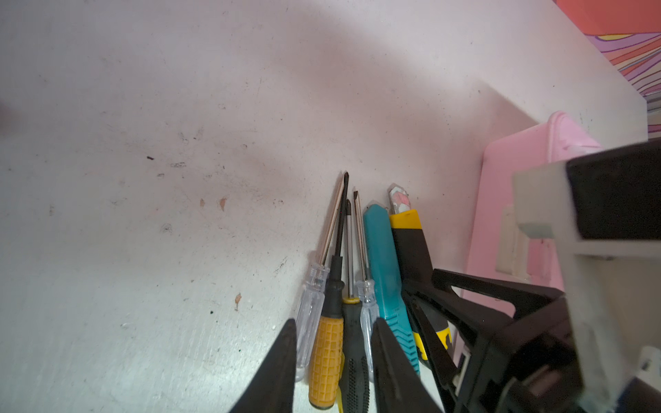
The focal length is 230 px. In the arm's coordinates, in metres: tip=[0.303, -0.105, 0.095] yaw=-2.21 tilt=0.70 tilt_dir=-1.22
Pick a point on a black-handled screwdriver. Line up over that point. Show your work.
Black-handled screwdriver: at (355, 343)
Spot straight below the gripper: (281, 287)
Error right in the image ~ 0.053 m
Error up in the image ~ -0.041 m
Image right, in the arm's axes = (cos(yaw), sin(yaw)) = (cos(-2.21), sin(-2.21)) = (-0.597, -0.803)
Image up, in the arm's axes = (-sin(yaw), cos(yaw)) = (0.803, -0.597)
Move = error right * image right + error up * image up = 0.053 * (-0.597, -0.803) + (-0.041) * (0.803, -0.597) = (-0.065, -0.018) m
Goal = tip + move = (0.303, -0.105) + (-0.065, -0.018) = (0.238, -0.123) m
Distance to move = sqrt((-0.065)**2 + (-0.018)**2) = 0.067 m
Lined up before the move (within 0.02 m)? 0.067 >= 0.02, so no
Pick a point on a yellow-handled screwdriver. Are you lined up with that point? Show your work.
Yellow-handled screwdriver: at (326, 353)
Spot straight below the gripper: (281, 287)
Error right in the image ~ 0.028 m
Error up in the image ~ -0.041 m
Image right, in the arm's axes = (cos(yaw), sin(yaw)) = (cos(-2.21), sin(-2.21)) = (-0.597, -0.803)
Image up, in the arm's axes = (-sin(yaw), cos(yaw)) = (0.803, -0.597)
Move = error right * image right + error up * image up = 0.028 * (-0.597, -0.803) + (-0.041) * (0.803, -0.597) = (-0.050, 0.002) m
Goal = tip + move = (0.303, -0.105) + (-0.050, 0.002) = (0.253, -0.103) m
Distance to move = sqrt((-0.050)**2 + 0.002**2) = 0.050 m
Lined up (within 0.02 m)? 0.050 >= 0.02, so no
